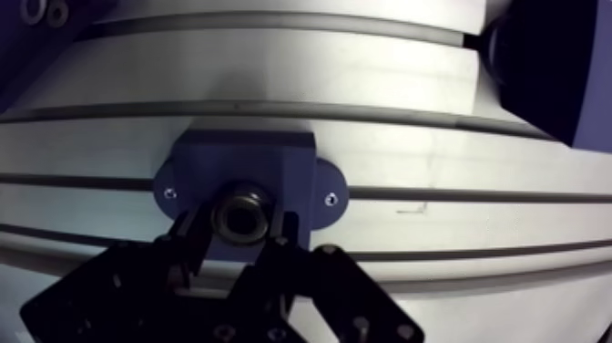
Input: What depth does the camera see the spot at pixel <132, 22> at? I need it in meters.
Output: 0.172
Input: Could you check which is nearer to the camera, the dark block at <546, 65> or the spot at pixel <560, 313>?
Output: dark block at <546, 65>
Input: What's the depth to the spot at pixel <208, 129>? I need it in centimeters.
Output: 19.4
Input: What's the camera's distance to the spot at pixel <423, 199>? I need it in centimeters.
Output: 22.0
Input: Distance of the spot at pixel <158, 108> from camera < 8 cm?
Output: no
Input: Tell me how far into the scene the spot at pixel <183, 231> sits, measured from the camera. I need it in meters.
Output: 0.144
